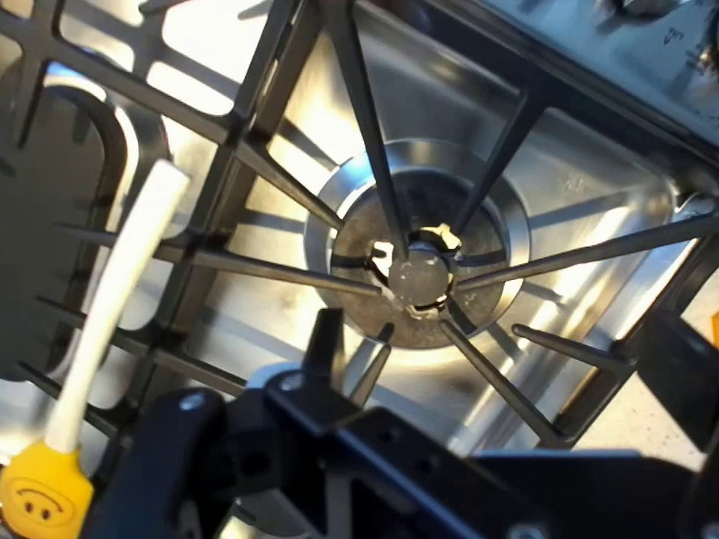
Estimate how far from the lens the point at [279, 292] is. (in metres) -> 0.410
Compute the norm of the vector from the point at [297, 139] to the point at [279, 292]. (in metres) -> 0.116
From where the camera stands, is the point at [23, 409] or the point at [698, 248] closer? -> point at [698, 248]
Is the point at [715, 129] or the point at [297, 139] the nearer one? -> point at [715, 129]
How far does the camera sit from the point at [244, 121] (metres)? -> 0.311
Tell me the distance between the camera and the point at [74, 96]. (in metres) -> 0.343
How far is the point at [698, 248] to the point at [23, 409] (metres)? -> 0.516
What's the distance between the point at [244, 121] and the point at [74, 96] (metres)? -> 0.115
